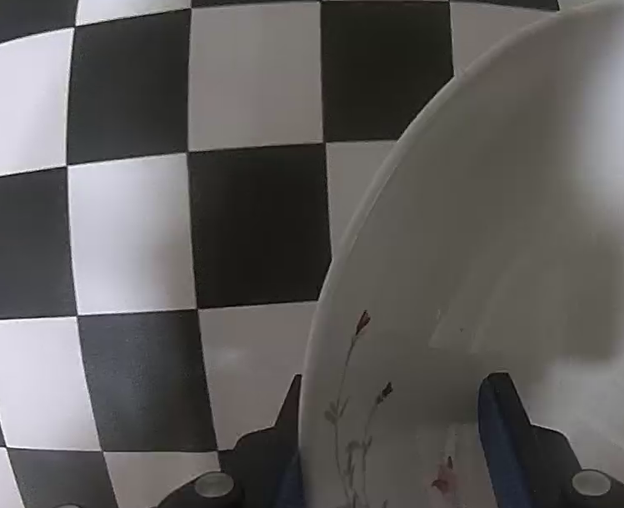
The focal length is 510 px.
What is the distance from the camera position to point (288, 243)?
126 millimetres

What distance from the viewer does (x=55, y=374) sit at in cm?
12.4

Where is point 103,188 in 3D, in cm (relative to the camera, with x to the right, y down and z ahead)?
(-5.3, -1.6, 12.2)

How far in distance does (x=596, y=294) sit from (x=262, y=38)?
0.363 feet

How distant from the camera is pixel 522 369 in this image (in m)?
0.123

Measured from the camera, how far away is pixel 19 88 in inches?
4.72

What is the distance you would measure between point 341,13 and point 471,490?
12.9cm

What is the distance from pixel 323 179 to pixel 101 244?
59 millimetres

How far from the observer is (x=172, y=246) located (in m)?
0.124

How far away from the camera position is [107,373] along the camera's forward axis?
0.125 metres

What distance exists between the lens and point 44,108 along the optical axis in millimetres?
120

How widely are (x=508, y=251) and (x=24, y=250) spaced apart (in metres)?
0.125

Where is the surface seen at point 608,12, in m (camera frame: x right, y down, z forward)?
(0.061, -0.052, 0.086)

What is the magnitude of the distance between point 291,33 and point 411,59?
3.2 centimetres

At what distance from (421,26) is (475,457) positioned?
11.4cm

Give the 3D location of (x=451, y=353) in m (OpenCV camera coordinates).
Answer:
(0.032, 0.023, 0.115)

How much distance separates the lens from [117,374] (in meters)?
0.125

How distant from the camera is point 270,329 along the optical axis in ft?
0.417
